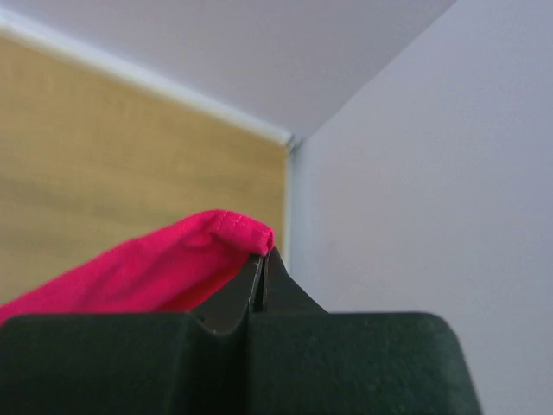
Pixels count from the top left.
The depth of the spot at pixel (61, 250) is 426 mm.
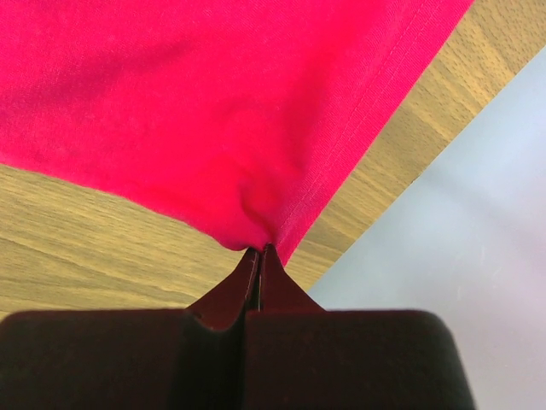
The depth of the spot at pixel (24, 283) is 163 mm.
